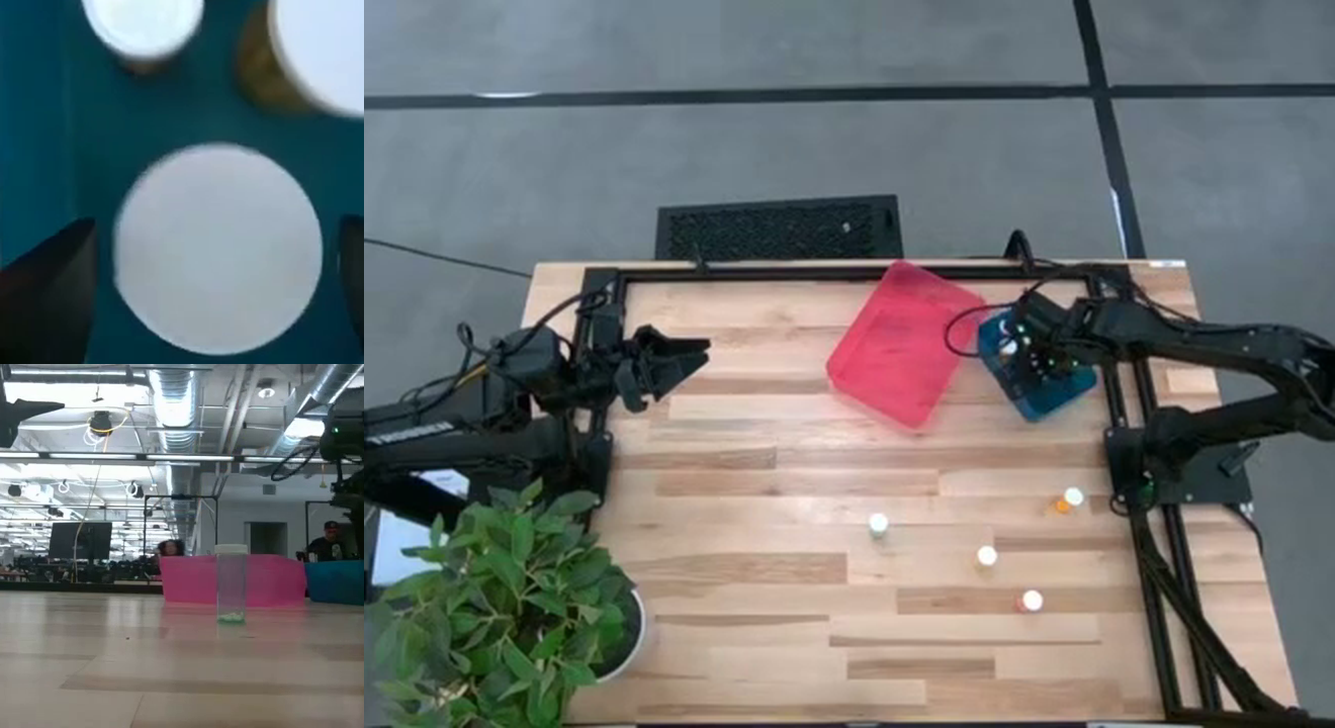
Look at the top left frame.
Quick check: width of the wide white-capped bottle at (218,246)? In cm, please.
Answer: 4.6 centimetres
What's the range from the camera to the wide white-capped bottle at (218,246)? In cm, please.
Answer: 10.9 centimetres
